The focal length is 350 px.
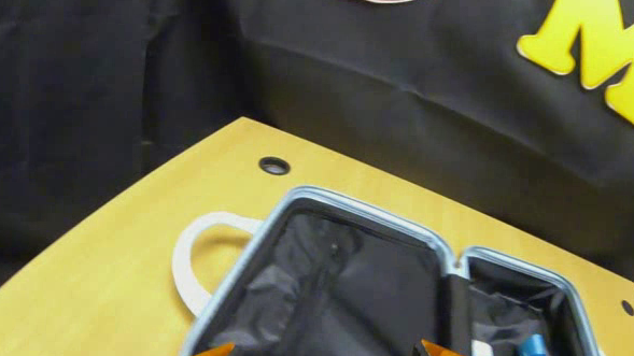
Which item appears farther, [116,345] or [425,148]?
[425,148]

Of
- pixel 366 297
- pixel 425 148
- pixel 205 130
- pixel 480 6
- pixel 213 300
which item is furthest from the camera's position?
pixel 205 130

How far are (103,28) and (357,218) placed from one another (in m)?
0.608

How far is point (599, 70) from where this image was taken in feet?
1.404

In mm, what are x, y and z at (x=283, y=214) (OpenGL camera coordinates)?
(-35, -43, -360)

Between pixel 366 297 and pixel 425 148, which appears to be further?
pixel 425 148

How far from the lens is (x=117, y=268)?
0.302 metres

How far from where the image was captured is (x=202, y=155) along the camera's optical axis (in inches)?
20.83

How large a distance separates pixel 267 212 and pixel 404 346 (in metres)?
0.266

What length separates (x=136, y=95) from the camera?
0.633 meters

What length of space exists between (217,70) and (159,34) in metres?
0.158

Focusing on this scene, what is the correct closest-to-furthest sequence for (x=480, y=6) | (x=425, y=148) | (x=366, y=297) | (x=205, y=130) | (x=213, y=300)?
(x=213, y=300) < (x=366, y=297) < (x=480, y=6) < (x=425, y=148) < (x=205, y=130)

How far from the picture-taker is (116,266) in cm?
30.3

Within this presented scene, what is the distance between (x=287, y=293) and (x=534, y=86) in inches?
21.14

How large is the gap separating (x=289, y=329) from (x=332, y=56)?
1.665ft

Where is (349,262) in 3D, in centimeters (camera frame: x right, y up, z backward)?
(3.4, -10.1, -35.0)

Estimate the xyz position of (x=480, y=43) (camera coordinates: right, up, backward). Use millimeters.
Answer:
(267, 264, -492)

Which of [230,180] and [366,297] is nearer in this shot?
[366,297]

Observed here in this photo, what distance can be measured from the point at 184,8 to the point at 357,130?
17.88 inches

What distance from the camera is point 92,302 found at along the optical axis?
10.05 inches

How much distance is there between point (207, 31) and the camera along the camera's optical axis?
613 mm

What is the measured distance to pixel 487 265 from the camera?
0.397 metres

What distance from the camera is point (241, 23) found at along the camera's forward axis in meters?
0.593
